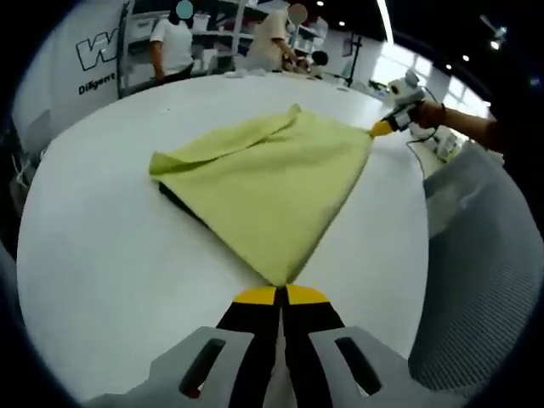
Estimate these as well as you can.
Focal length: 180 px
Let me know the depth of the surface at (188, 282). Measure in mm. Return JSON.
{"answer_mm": 112}
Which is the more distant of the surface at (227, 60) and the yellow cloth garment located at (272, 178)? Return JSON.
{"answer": "surface at (227, 60)"}
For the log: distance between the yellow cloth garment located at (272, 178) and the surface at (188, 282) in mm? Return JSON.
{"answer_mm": 128}
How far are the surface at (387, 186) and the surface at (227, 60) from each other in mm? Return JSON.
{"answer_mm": 1965}
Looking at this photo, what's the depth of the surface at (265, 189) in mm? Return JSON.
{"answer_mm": 174}
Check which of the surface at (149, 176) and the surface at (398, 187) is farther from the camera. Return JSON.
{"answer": "surface at (398, 187)"}
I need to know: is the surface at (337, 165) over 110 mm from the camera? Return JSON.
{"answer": true}
